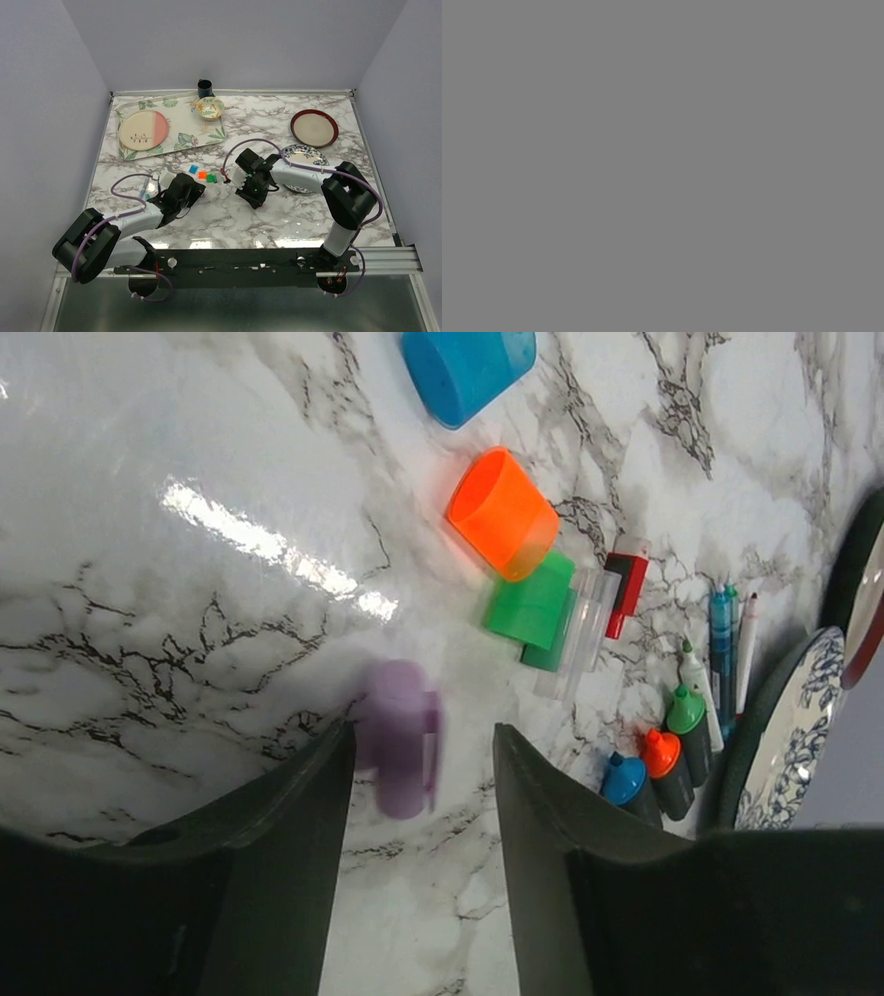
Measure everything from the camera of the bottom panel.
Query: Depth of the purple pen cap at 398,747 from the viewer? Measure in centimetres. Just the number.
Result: 16.8
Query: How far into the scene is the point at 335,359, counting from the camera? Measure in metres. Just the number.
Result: 0.121
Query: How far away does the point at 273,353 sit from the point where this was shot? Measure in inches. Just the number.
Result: 4.4
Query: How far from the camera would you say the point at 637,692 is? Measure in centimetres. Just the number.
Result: 26.7
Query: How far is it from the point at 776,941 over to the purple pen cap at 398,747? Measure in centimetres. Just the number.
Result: 14.1
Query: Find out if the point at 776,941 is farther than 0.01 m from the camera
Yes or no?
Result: Yes.
